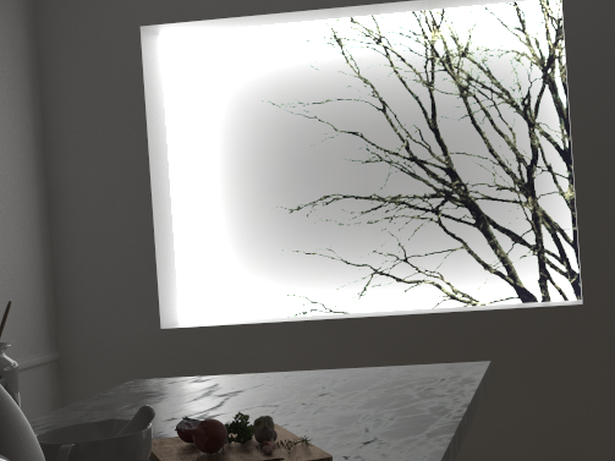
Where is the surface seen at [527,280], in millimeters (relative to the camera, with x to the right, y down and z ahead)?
(954, 218, 4640)

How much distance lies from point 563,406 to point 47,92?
2499 millimetres

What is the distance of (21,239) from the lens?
4.47 meters

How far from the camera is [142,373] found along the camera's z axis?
462cm

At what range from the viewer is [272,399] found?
7.22ft

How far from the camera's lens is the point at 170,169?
501cm

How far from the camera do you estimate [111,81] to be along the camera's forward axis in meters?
4.63

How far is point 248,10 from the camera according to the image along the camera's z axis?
449 cm

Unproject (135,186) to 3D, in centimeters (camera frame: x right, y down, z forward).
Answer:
(-71, -18, 461)

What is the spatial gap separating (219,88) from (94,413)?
2.92 m

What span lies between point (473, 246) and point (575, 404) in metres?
0.85

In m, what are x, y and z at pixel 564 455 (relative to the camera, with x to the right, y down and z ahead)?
(1.01, 0.89, 4.22)

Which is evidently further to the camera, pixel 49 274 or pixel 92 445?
pixel 49 274

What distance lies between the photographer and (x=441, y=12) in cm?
471

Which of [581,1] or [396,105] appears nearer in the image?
[581,1]

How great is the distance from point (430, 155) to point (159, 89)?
1205 mm

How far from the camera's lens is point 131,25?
4.61m

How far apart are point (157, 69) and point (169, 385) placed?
248cm

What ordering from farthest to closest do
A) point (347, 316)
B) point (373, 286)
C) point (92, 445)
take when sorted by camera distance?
point (373, 286) → point (347, 316) → point (92, 445)

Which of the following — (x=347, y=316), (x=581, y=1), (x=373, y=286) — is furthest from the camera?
(x=373, y=286)

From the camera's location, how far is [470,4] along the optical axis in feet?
14.6

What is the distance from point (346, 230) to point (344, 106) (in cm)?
55
